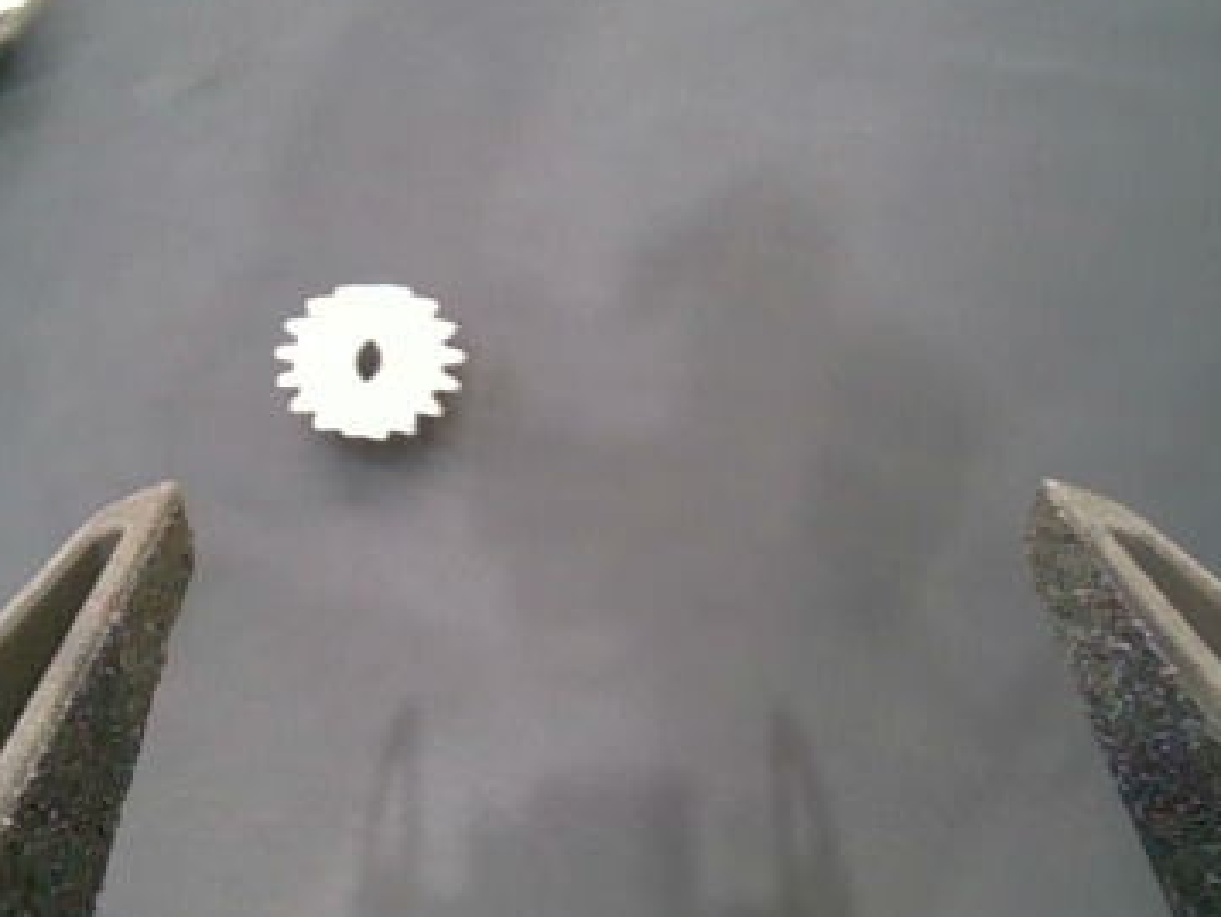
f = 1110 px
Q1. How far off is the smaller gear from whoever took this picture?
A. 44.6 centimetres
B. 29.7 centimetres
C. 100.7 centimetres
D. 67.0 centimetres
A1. B

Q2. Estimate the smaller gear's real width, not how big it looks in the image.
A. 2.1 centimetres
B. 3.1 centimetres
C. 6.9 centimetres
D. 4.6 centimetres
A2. D

